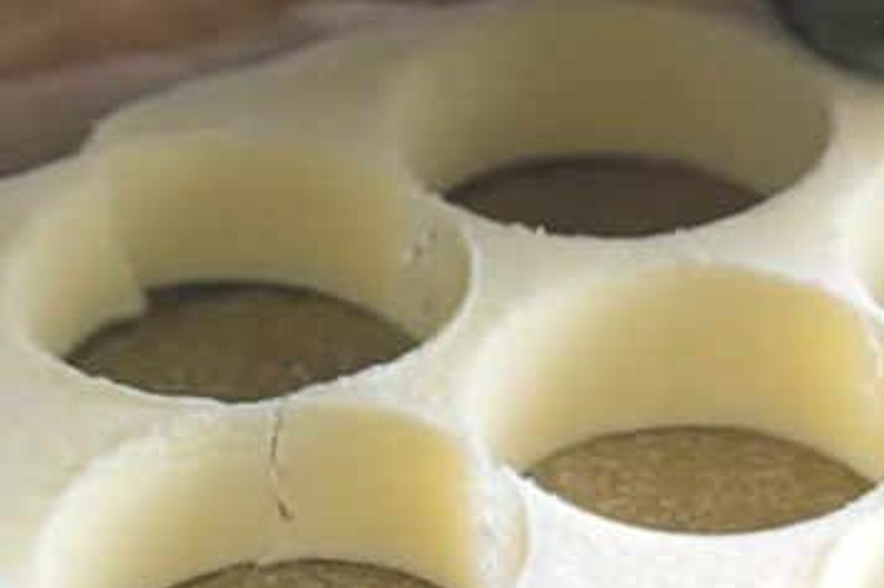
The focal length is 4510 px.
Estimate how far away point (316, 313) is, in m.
0.37
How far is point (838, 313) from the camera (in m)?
0.35
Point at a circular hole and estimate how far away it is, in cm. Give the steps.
Pixel: (281, 554)
Opposite edges: (43, 574), (520, 534)
Apparent size = √((520 - 43)² + (574 - 534)²) = 479 px
Physical size ≈ 3.6 cm
Distance = focal length · physical size / apparent size = 4510 · 3.6 / 479 = 33.9 cm
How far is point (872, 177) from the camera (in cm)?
36.5
